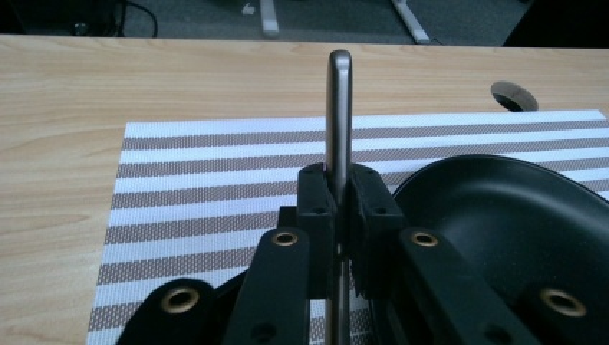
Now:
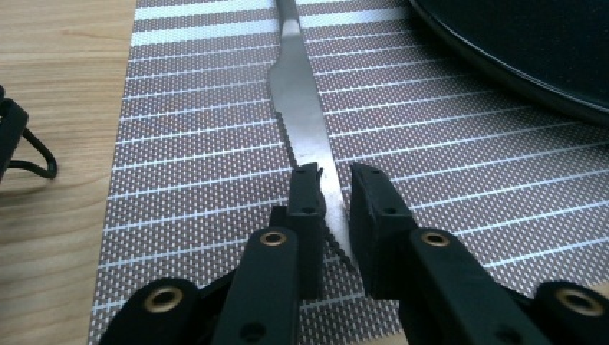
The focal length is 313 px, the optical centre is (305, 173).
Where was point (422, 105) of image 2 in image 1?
out of view
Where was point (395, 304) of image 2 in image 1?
on the gripper
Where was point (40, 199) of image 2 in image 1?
out of view
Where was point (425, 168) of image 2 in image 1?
out of view
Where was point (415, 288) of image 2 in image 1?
on the gripper
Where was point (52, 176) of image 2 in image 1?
out of view
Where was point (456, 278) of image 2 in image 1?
on the gripper
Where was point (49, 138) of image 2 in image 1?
out of view
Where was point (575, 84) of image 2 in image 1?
out of view
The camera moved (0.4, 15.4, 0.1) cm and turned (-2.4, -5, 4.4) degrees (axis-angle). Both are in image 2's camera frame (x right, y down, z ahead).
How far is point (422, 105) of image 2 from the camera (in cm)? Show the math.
Match in image 1: out of view, so can't triangulate
Depth by eye ≈ 14.3 cm
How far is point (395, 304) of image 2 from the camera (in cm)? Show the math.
Match in image 1: it moves with the camera, so can't triangulate
Depth by eye ≈ 9.9 cm
